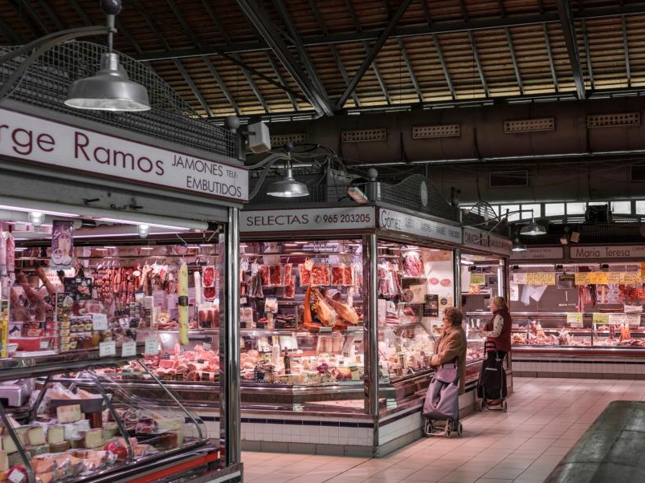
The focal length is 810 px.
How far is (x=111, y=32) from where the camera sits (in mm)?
3313

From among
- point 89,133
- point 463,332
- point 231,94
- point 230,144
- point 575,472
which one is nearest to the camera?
point 575,472

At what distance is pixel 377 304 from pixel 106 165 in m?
4.76

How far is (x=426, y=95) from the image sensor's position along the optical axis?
43.8 feet

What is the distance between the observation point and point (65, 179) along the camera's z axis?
428 cm

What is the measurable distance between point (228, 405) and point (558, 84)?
29.8 feet

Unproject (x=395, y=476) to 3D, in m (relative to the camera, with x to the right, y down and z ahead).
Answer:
(0.69, 2.23, 7.71)

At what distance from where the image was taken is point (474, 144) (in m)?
10.9

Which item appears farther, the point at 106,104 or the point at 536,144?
the point at 536,144

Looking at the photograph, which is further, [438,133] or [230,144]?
[438,133]

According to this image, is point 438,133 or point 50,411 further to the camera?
point 438,133

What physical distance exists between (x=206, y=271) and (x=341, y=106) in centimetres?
465

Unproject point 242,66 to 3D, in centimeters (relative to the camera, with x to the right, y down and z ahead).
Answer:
(-118, -257, 1200)

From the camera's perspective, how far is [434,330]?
441 inches

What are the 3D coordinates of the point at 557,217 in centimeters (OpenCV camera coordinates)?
(576, -60, 1985)

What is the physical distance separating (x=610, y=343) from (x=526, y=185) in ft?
14.3

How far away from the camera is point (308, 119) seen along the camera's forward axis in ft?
38.8

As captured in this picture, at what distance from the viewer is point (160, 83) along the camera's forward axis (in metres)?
5.15

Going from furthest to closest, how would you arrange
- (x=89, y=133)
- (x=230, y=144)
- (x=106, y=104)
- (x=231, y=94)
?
(x=231, y=94) > (x=230, y=144) > (x=89, y=133) > (x=106, y=104)

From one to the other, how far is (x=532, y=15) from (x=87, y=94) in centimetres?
861

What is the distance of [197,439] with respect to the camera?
17.8 ft

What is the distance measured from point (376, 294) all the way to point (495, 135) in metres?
3.25

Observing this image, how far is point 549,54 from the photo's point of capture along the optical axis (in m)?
12.0
